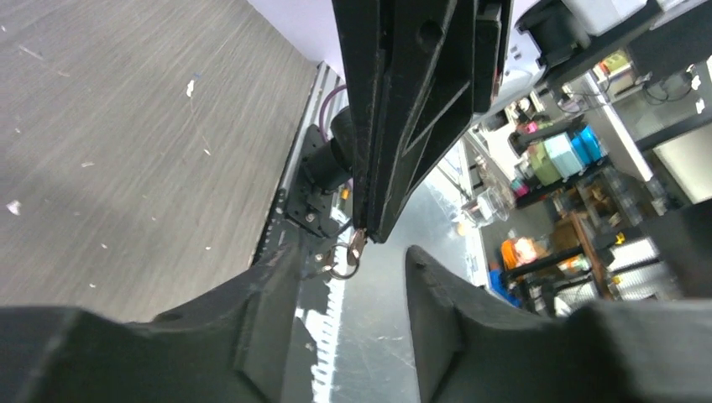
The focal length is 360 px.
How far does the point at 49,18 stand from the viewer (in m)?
0.35

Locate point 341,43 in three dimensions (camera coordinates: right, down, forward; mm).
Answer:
(-5, -59, 134)

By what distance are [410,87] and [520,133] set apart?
138.2 centimetres

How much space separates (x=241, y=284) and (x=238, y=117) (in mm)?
428

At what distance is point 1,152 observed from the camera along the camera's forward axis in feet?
0.89

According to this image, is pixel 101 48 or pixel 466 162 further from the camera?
pixel 466 162

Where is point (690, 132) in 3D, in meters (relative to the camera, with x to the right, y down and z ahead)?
(3.707, -0.792, 3.972)

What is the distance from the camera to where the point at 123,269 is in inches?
11.75

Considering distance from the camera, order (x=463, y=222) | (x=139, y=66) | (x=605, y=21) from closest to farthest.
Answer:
1. (x=605, y=21)
2. (x=139, y=66)
3. (x=463, y=222)

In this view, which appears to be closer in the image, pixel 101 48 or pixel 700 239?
pixel 101 48

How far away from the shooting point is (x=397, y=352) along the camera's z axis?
50.9 centimetres

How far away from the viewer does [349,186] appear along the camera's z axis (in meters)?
0.59

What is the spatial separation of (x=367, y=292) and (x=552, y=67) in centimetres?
36.8

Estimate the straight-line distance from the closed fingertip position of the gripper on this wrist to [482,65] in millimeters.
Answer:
96

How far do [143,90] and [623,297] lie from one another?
11.066 ft

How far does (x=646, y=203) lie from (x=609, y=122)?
427.0cm

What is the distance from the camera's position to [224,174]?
423 millimetres

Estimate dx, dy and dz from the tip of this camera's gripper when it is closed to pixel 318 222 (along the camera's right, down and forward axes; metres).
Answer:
(-0.048, 0.008, 0.348)

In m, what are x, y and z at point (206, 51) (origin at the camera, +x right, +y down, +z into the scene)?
(-0.204, -0.207, 0.491)

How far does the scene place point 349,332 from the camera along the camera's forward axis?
1.503 ft

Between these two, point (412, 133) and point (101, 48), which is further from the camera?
point (101, 48)

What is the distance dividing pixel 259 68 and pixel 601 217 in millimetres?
4966

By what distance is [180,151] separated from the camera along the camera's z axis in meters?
0.39

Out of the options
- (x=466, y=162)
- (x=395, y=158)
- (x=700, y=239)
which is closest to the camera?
(x=395, y=158)

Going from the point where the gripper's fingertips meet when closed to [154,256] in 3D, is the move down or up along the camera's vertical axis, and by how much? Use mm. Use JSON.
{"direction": "down", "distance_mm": 29}

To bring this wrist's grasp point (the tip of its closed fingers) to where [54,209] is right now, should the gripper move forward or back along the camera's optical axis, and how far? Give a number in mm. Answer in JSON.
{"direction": "forward", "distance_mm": 131}

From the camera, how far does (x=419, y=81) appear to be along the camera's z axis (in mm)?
126
